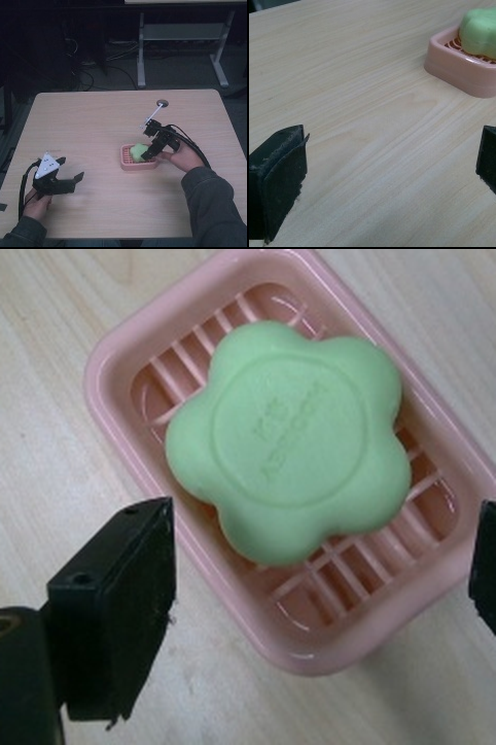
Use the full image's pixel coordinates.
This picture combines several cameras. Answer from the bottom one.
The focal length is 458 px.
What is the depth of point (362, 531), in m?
0.117
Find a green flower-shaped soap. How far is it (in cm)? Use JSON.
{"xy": [290, 441], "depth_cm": 11.1}
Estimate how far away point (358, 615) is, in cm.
13.0
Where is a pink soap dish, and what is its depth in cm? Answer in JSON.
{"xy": [152, 357], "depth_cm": 14.7}
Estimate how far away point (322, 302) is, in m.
0.136
